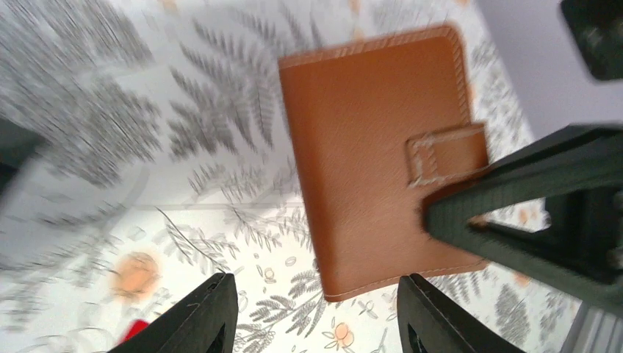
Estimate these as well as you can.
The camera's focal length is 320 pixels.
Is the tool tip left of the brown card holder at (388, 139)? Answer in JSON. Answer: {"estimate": true}
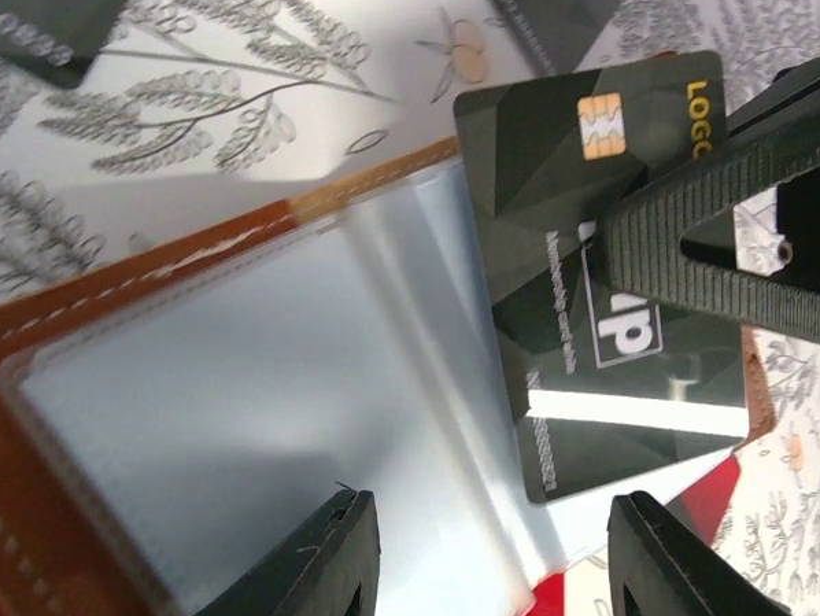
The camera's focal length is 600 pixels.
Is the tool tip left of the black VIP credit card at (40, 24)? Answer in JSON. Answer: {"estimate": false}
